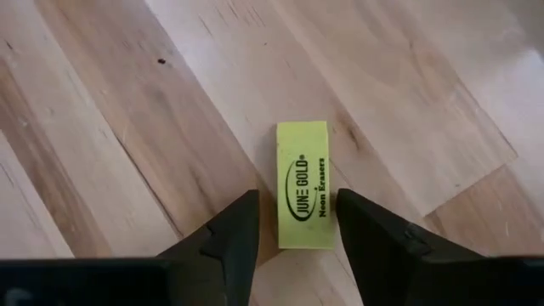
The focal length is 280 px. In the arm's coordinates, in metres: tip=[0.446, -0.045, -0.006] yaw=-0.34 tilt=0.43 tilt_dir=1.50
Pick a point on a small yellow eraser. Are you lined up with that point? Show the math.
Small yellow eraser: at (303, 186)
Spot straight below the gripper: (304, 200)
Gap right in the image ~ 0.000 m
Gap up in the image ~ 0.006 m
Image right, in the arm's axes = (cos(yaw), sin(yaw)) = (cos(-0.34), sin(-0.34)) = (0.943, -0.333)
Image up, in the arm's axes = (-sin(yaw), cos(yaw)) = (0.333, 0.943)
Move = gap right * image right + gap up * image up = 0.000 * (0.943, -0.333) + 0.006 * (0.333, 0.943) = (0.002, 0.006) m
New position = tip + move = (0.446, -0.045) + (0.002, 0.006) = (0.448, -0.039) m
Length of the move = sqrt(0.002**2 + 0.006**2) = 0.006 m
Lined up (within 0.02 m)? 0.006 < 0.02, so yes
